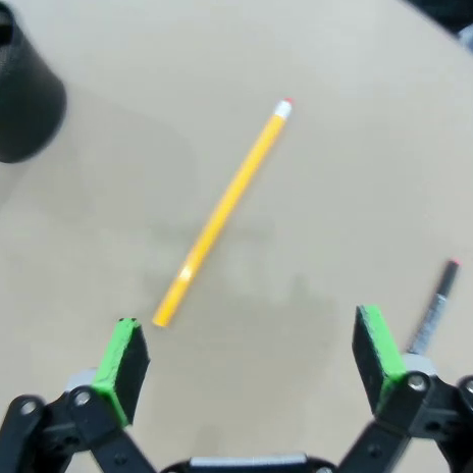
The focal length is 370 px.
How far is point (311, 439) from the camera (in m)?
0.252
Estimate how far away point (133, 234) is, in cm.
24.4
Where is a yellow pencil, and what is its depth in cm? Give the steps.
Pixel: (209, 233)
Endpoints: (157, 324), (289, 98)
Size in the image = sqrt((289 - 157)^2 + (324 - 98)^2) = 262 px
Real size ≈ 18.8 cm
Distance from the camera = focal length * real size / size in the image = 370 * 18.8 / 262 = 26.5 cm
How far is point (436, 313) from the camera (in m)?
0.267
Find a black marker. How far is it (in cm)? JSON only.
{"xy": [431, 314], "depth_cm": 26.7}
